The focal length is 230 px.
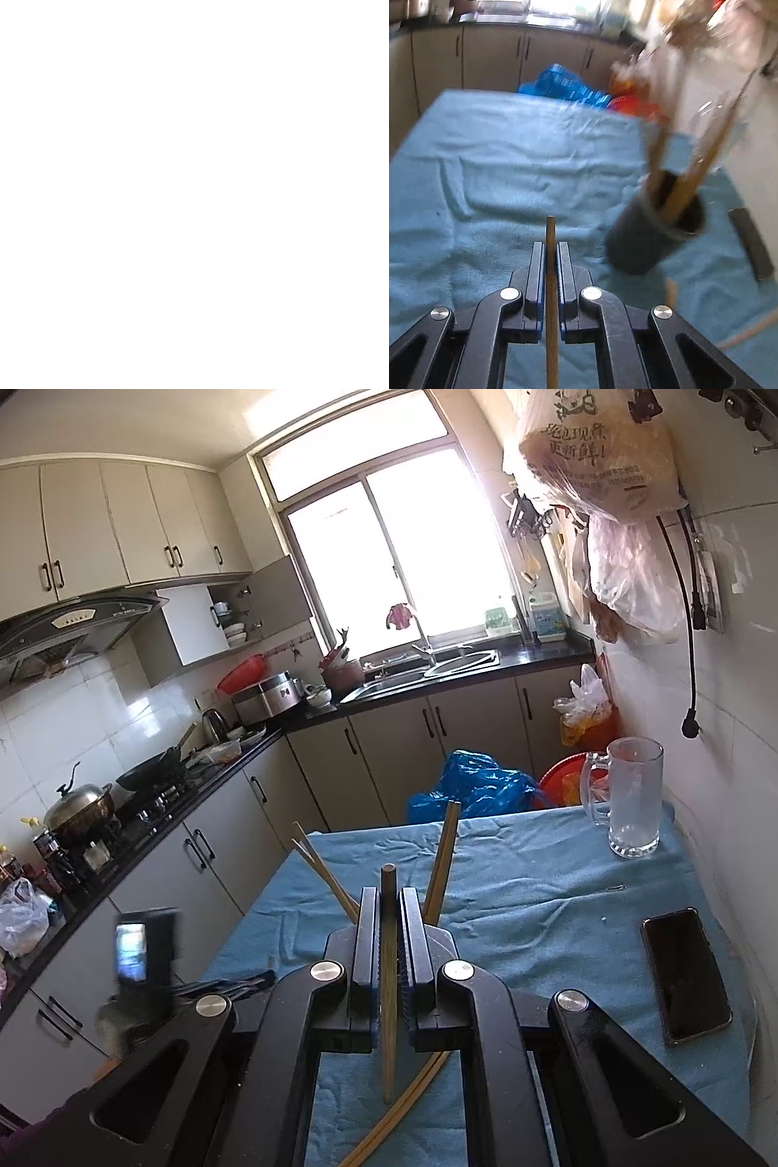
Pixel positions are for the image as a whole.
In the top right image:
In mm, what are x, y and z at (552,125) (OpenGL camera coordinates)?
(-56, 131, -414)

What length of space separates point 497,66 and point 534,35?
29.5cm

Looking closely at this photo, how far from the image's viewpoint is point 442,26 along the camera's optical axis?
2.759 feet

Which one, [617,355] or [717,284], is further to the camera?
[717,284]

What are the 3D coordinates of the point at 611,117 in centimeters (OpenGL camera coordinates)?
(6.9, 17.7, -50.4)

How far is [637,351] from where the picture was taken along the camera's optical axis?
0.173 feet

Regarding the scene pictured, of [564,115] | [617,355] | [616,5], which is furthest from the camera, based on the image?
[616,5]

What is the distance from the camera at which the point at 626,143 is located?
44.2cm

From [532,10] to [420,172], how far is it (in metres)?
1.678

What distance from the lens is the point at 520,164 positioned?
12.63 inches

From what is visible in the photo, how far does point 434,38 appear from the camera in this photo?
2.885ft

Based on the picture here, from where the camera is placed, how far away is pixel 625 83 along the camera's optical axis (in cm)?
108.6

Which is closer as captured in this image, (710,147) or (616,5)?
(710,147)

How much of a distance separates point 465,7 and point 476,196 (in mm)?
1611

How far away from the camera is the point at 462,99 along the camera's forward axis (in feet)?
1.309

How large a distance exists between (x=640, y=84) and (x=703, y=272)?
108.2 cm

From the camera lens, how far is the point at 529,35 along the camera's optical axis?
1.022 meters
